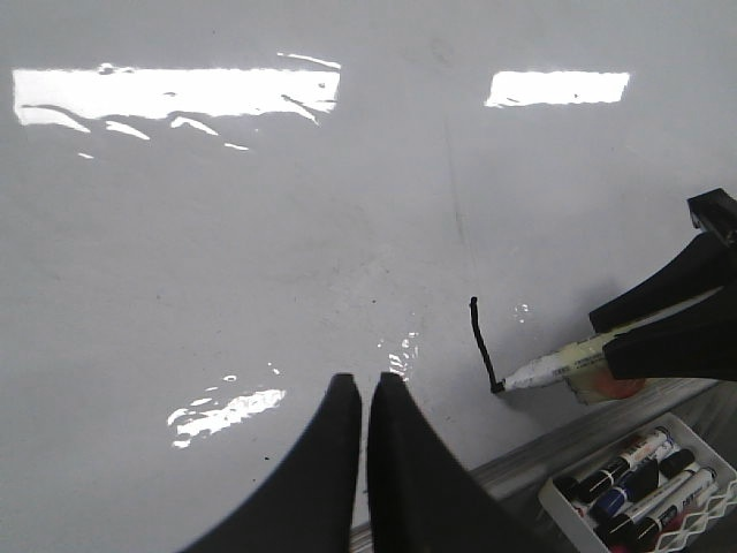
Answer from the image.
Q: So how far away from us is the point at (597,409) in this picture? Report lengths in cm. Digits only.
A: 35.0
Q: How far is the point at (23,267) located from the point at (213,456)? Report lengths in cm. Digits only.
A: 10.1
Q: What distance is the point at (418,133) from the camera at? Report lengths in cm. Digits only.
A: 32.0
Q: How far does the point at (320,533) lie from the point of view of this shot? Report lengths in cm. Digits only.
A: 6.3
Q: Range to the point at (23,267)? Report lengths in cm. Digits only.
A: 20.8
